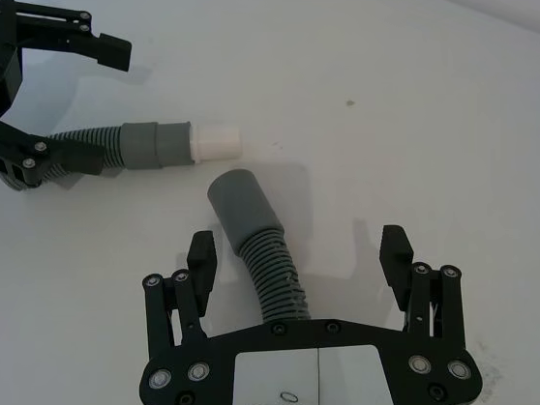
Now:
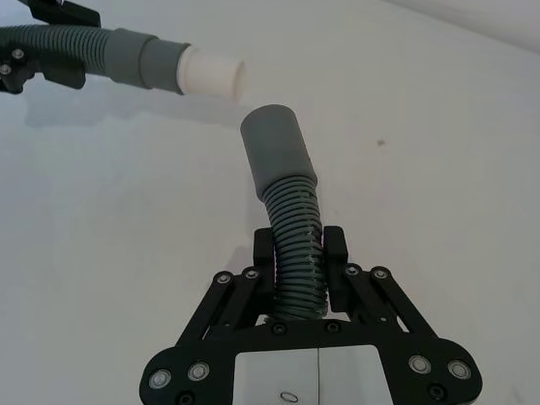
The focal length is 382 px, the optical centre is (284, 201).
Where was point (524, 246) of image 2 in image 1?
[487, 204]
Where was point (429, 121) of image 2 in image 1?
[397, 83]
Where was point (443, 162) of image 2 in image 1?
[410, 122]
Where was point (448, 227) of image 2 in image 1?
[413, 185]
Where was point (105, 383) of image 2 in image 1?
[52, 340]
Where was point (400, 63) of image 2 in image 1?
[370, 27]
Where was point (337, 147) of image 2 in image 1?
[303, 106]
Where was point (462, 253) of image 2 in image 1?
[426, 210]
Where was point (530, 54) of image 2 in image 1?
[499, 22]
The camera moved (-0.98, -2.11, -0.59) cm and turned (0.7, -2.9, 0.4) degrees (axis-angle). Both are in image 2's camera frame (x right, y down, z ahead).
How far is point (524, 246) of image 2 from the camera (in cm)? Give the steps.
In image 1: (487, 204)
Lens distortion: small
With the camera's turn undone = (487, 204) rotated by (-0.7, 2.9, -0.4) degrees = (513, 207)
Disparity in y = 207 - 246 = -39 px
Pixels from centre = 207 - 201 = 6 px
Depth = (focal length * move down - pixels from centre * move ahead) / disparity = (382 * (-2.11) - 6 * (-0.59)) / (-39) = (-806.02 - (-3.54)) / (-39) = -802.48 / (-39) = 20.6 cm
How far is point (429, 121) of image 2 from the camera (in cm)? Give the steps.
In image 1: (397, 83)
Lens distortion: small
With the camera's turn undone = (397, 83) rotated by (-0.7, 2.9, -0.4) degrees = (417, 85)
Disparity in y = 85 - 121 = -36 px
Pixels from centre = 85 - 201 = -116 px
Depth = (focal length * move down - pixels from centre * move ahead) / disparity = (382 * (-2.11) - (-116) * (-0.59)) / (-36) = (-806.02 - 68.44) / (-36) = -874.46 / (-36) = 24.3 cm
